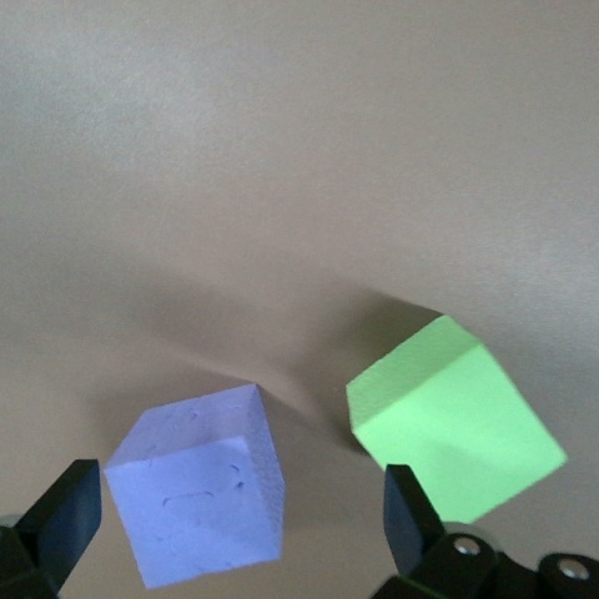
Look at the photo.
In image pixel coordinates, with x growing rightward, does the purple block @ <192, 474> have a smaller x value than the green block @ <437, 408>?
yes

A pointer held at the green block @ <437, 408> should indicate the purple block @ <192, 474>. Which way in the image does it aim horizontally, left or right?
left

